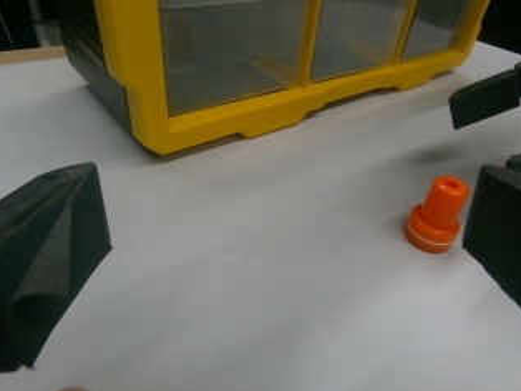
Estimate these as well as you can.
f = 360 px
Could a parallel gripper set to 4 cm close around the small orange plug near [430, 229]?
Yep.

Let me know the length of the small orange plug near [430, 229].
Approximately 4.1 cm.

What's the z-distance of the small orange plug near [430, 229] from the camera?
Approximately 18.9 cm.

